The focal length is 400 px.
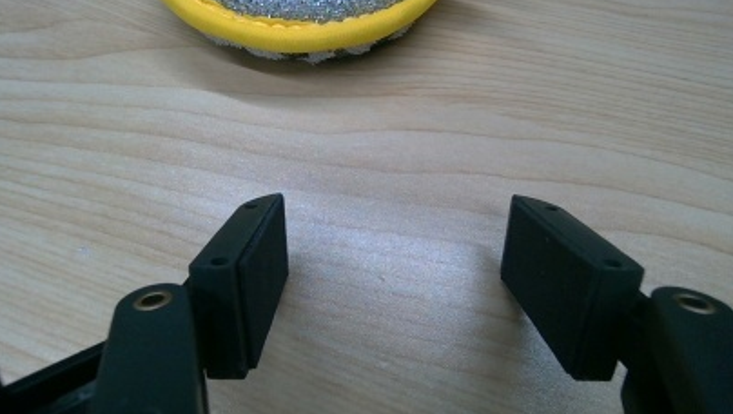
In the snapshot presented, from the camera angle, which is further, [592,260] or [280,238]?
[280,238]

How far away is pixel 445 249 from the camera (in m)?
0.112

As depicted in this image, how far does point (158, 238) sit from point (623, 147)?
14.9cm

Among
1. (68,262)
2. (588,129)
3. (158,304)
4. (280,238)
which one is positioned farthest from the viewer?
(588,129)

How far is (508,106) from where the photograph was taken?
5.44 inches

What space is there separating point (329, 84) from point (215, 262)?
9.3cm

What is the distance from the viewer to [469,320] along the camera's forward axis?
0.103 m

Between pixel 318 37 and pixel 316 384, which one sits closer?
pixel 316 384

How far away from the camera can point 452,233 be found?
0.115 metres

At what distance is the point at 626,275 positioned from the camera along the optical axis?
2.53 inches

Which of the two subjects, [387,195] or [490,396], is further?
[387,195]

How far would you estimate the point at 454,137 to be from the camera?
131 millimetres

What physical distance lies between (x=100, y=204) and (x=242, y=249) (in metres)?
0.076

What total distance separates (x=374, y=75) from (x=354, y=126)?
0.97 inches

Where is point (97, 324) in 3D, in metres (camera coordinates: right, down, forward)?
(-0.070, 0.030, 0.101)

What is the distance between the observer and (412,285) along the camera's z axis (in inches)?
4.22

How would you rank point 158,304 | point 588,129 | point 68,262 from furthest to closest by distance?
point 588,129 → point 68,262 → point 158,304

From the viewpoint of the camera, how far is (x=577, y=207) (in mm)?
120

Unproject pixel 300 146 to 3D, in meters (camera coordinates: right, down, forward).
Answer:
(-0.021, -0.020, 0.128)

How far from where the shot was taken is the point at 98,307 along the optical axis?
4.05 inches

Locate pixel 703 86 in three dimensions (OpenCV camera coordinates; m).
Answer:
(0.124, -0.044, 0.145)

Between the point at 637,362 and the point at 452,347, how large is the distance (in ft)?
0.144

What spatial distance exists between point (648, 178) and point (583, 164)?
20 mm
